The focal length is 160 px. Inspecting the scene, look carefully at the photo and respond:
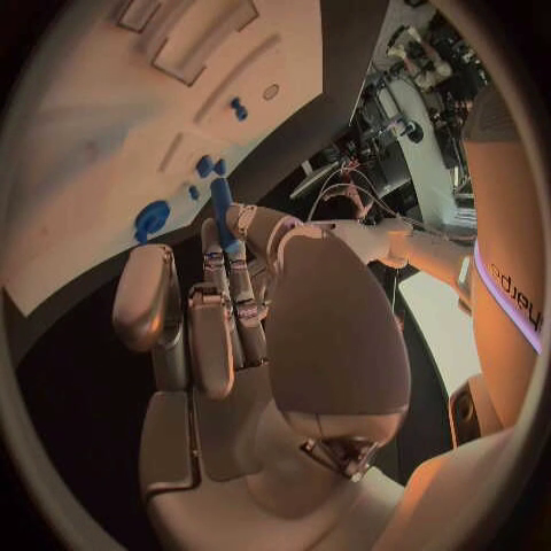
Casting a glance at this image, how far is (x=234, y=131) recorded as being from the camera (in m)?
0.183

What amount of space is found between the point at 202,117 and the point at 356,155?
0.596 meters

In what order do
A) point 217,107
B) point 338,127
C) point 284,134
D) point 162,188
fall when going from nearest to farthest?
1. point 217,107
2. point 162,188
3. point 284,134
4. point 338,127

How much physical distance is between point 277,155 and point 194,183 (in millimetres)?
245

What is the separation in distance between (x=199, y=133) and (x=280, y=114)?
5.62 inches

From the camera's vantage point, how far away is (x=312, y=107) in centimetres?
23.4

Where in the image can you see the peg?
(220, 209)

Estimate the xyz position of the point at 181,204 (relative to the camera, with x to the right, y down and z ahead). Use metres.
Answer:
(-0.180, -0.111, 0.265)

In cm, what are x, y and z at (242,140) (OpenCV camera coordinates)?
(-4.9, -17.8, 21.7)

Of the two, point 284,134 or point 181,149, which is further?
point 284,134

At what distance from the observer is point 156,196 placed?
0.603ft

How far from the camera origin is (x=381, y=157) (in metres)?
0.996

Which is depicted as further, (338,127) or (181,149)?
(338,127)

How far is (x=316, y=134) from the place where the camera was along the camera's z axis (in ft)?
1.237

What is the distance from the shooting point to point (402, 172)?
0.973 meters

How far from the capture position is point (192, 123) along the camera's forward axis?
12.5 centimetres

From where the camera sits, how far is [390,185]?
106.4 cm

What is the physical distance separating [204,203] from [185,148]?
20.8 cm
